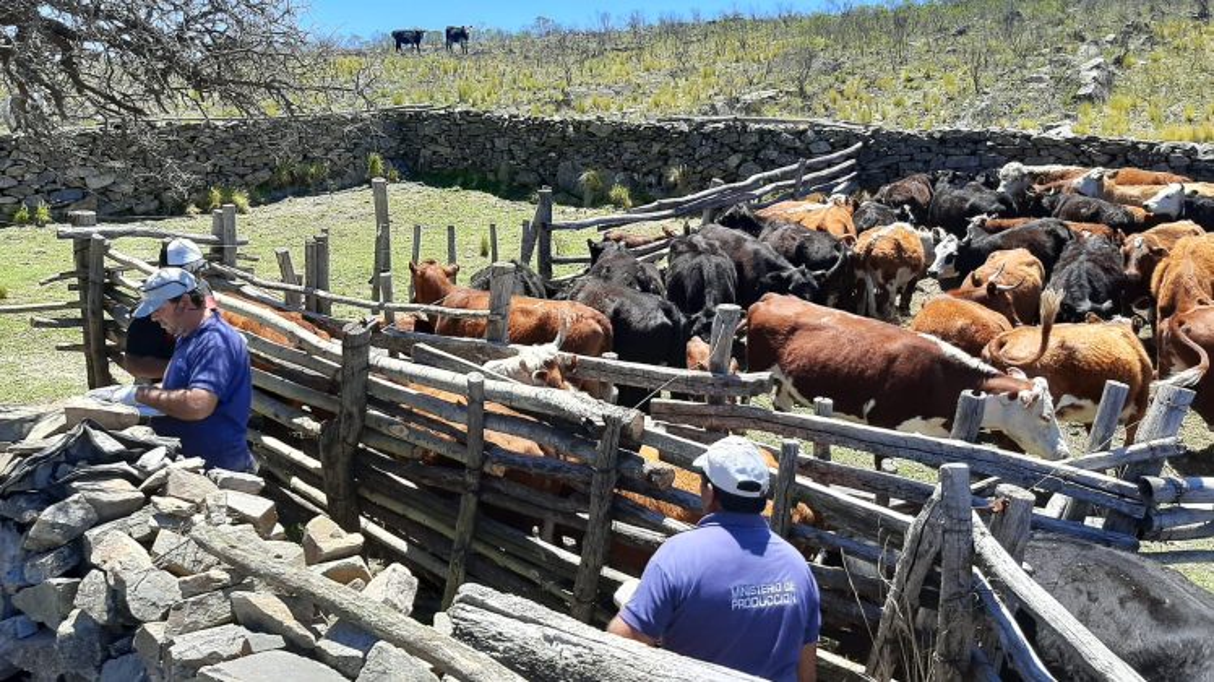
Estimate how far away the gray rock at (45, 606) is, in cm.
508.6
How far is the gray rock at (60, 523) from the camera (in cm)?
508.6
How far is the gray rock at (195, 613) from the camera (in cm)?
444.9
